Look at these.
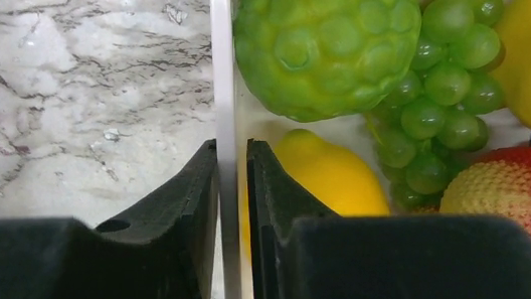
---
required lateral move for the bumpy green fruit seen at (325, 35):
Right.
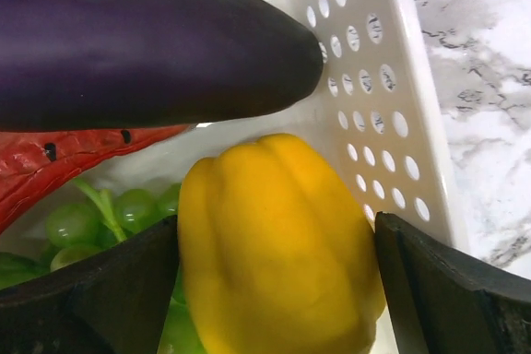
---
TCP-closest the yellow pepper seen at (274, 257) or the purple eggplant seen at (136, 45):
The yellow pepper.
